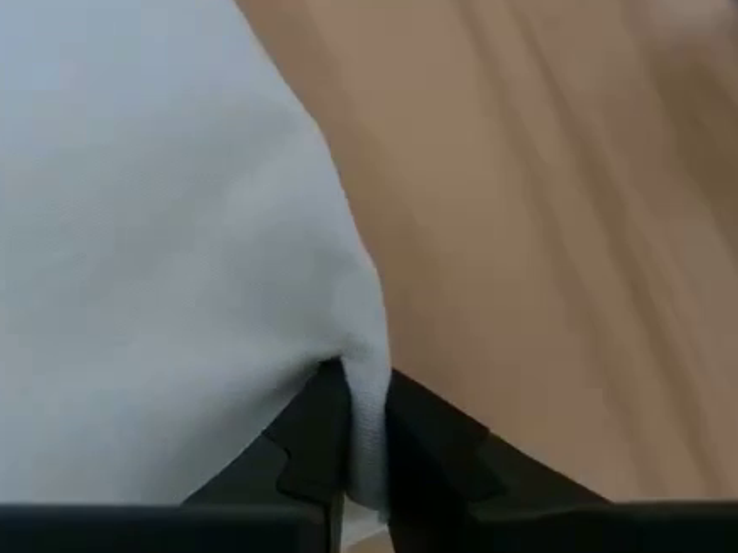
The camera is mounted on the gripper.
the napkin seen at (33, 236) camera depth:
9 cm
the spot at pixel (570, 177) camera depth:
11 cm
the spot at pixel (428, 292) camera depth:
10 cm
